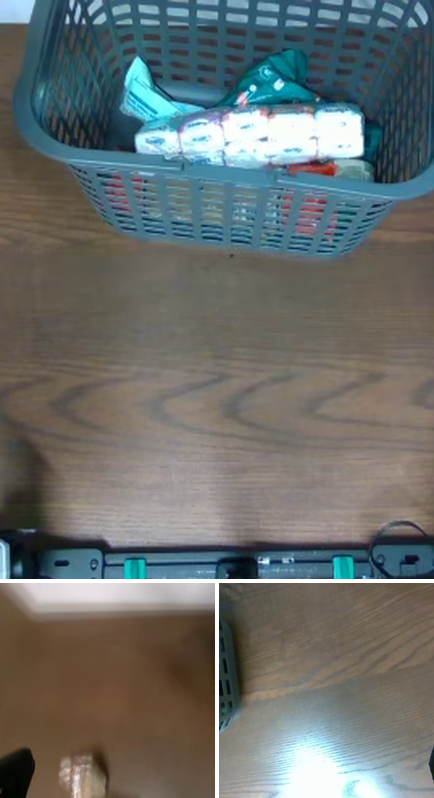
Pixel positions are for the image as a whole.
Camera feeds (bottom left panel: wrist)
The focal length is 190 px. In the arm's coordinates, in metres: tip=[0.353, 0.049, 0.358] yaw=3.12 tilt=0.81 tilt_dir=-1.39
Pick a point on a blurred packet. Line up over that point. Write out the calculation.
Blurred packet: pixel (80, 774)
Spot straight below the gripper: (158, 758)
Error right in the image ≈ -0.169 m
Error up in the image ≈ -0.036 m
Image right, in the arm's axes = (cos(yaw), sin(yaw)) = (cos(3.12), sin(3.12)) = (-1.000, 0.022)
Image up, in the arm's axes = (-sin(yaw), cos(yaw)) = (-0.022, -1.000)
Move = error right × image right + error up × image up = -0.169 × (-1.000, 0.022) + (-0.036) × (-0.022, -1.000) = (0.170, 0.032) m
Goal = tip + move = (0.353, 0.049) + (0.170, 0.032) = (0.523, 0.081) m
Length of the move = √(0.170² + 0.032²) = 0.173 m
Lined up to begin with (within 0.02 m)? 0.173 ≥ 0.02, so no
